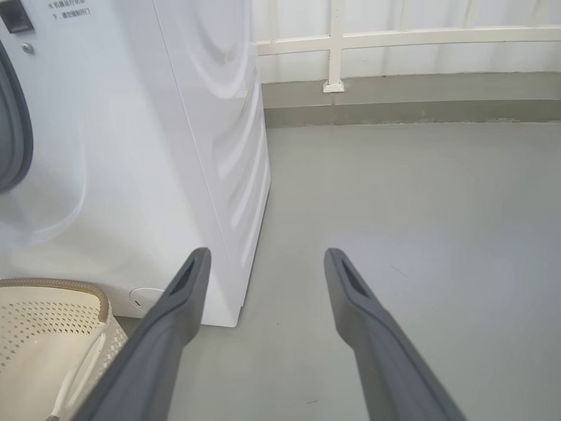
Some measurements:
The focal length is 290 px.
Input: Which of these is closer to the viewer: the low kerb at (439, 106) or the spot at pixel (203, 93)?
Output: spot at pixel (203, 93)
Input: Give me the range from the camera to the white railing at (334, 41). Measure in inches. A rough figure will do. Number only.
Output: 34
Input: Say how far the white railing at (334, 41) is from the low kerb at (439, 106). Measure in inches. A rough figure will do. Number only.
Output: 15
Input: Could you check which is nearer to the camera, the spot at pixel (72, 254) or the spot at pixel (62, 160)?
Output: spot at pixel (62, 160)
Input: the camera and the spot at pixel (324, 226) more than 12 inches apart? (yes/no)
Output: yes
Input: Between the spot at pixel (62, 160) and the spot at pixel (468, 362), what's the distance (inches)? A rough figure will do. Number only.
Output: 21
Input: I want to know how far the spot at pixel (468, 362) is from the camera. Measure in inches. A rough figure will do. Number only.
Output: 15
